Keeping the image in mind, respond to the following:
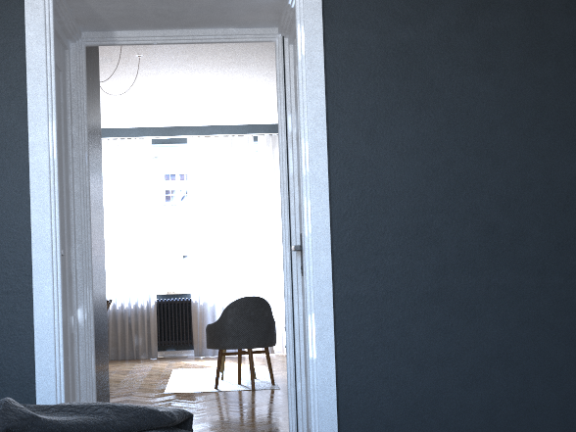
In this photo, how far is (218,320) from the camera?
295 inches

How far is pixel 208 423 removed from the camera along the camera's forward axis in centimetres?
573

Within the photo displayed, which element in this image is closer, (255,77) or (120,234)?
(255,77)

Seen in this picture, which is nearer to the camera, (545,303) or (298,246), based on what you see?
(545,303)

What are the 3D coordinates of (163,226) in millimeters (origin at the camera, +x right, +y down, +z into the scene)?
(-1628, 141, 11257)

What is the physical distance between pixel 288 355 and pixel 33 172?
65.7 inches

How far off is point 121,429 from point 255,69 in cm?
684

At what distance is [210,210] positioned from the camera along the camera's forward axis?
10.9 m

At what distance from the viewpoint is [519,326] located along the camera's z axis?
3.53m

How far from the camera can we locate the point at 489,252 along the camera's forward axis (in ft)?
11.6

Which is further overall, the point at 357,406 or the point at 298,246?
the point at 298,246

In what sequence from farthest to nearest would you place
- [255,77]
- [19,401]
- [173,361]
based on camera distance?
[173,361]
[255,77]
[19,401]

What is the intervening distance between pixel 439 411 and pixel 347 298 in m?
0.59

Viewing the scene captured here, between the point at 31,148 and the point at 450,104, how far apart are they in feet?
5.50

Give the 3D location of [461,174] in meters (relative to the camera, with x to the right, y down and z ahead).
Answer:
(0.70, -0.16, 3.56)

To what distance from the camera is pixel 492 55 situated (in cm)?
360

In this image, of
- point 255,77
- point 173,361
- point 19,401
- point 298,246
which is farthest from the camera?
point 173,361

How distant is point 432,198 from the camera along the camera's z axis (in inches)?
139

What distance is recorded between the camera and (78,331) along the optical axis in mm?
4251

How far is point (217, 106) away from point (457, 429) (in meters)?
7.27

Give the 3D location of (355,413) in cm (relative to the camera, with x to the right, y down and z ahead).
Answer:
(27, 79, 344)

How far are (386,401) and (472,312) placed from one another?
0.50 meters

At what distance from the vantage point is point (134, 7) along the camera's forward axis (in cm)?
403
